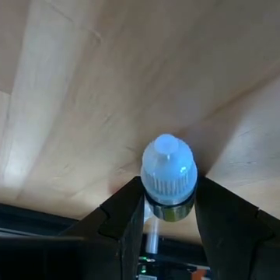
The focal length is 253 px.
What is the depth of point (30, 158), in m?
0.105
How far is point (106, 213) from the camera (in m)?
0.070
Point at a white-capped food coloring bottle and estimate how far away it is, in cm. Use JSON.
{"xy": [167, 175], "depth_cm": 8.1}
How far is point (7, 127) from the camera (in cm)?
8.2
